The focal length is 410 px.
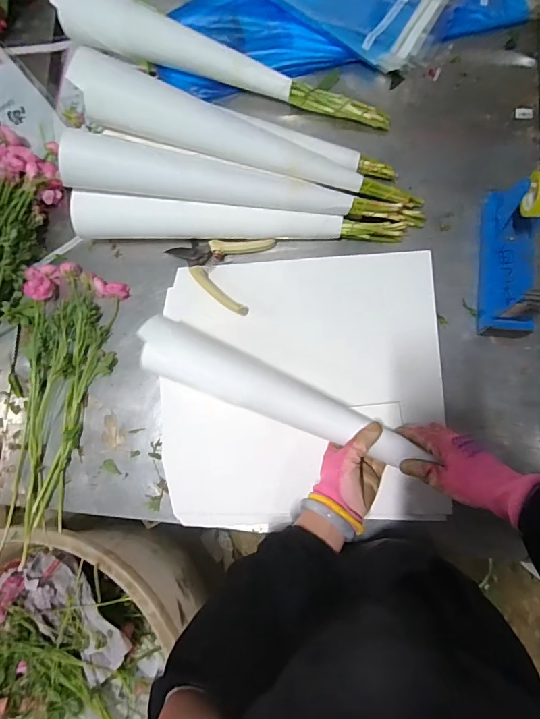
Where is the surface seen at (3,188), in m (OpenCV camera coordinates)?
(-0.416, -0.266, 0.644)

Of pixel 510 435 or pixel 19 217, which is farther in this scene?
pixel 19 217

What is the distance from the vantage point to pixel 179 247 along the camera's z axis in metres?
0.65

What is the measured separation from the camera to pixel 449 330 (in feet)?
1.95

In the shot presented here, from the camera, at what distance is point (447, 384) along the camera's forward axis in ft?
1.84

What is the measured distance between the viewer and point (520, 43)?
2.197 ft

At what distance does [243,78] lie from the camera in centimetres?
67.6

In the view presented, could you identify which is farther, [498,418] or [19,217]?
[19,217]

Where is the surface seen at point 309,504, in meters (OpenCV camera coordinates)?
(0.043, 0.160, 0.446)

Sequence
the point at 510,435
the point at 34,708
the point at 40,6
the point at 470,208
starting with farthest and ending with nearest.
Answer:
the point at 34,708 > the point at 40,6 > the point at 470,208 > the point at 510,435

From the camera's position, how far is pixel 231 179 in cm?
58.8

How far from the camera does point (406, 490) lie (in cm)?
55.0

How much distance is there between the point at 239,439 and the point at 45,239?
0.47m

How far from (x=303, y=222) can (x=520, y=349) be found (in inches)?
13.85

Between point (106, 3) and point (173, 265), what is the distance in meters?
0.43

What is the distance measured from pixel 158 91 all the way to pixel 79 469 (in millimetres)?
555

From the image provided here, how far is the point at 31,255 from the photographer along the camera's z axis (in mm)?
659

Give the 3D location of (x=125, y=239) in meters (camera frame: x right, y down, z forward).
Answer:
(-0.232, -0.191, 0.661)

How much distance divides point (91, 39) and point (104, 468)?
0.70 m

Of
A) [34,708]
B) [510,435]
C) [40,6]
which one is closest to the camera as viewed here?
[510,435]

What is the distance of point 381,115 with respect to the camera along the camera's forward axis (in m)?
0.64

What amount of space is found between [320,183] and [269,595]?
1.734 feet
